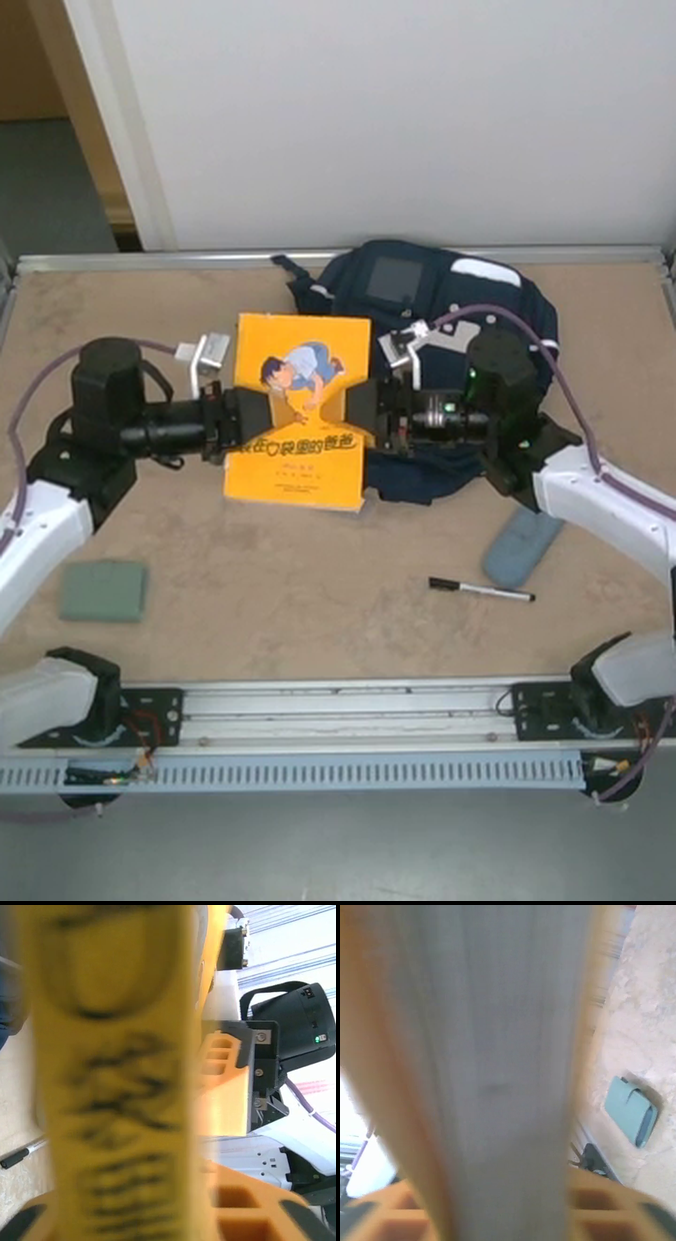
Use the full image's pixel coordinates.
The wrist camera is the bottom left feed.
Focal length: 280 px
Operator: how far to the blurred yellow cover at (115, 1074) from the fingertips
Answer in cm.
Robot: approx. 6.1 cm
